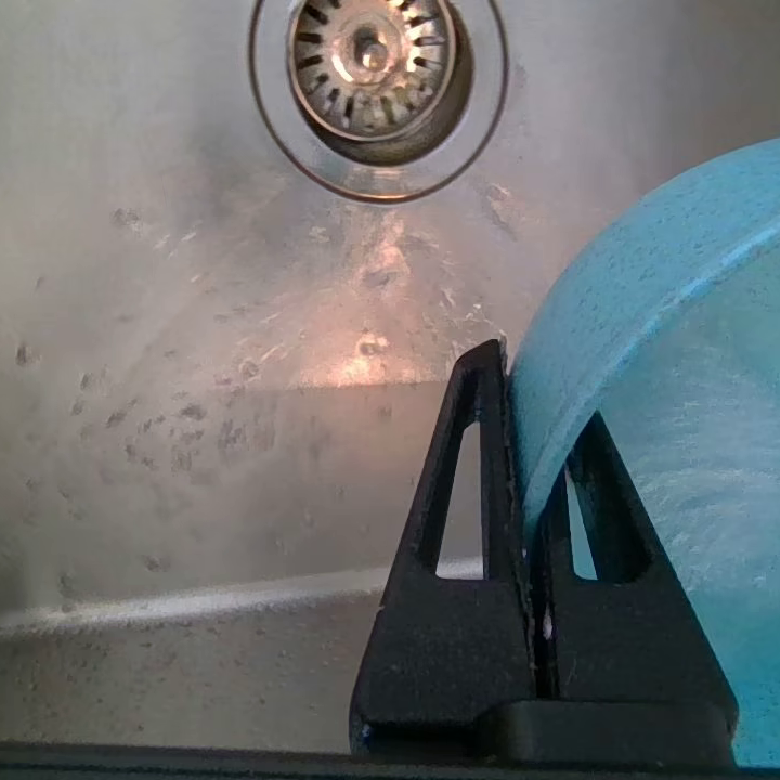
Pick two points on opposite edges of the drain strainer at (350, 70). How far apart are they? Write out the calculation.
Physical size ≈ 7.2 cm
Edges: (290, 70), (452, 70)
Size in pixels = 452 - 290 = 162 px
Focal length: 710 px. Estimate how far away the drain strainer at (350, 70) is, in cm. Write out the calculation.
Depth = focal length · physical size / size in pixels = 710 · 7.2 / 162 = 31.6 cm
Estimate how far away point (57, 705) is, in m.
0.31
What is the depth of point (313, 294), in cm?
34.3
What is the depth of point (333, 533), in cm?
37.8
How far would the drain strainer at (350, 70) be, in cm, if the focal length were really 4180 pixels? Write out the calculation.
Depth = focal length · physical size / size in pixels = 4180 · 7.2 / 162 = 185.8 cm
